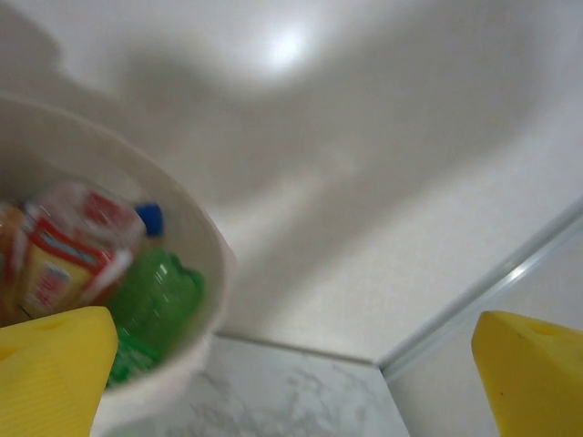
### Camera-frame coordinates of the green bottle (x right, y down, z forward), in centimetres?
(-9.9, 6.2, 26.5)

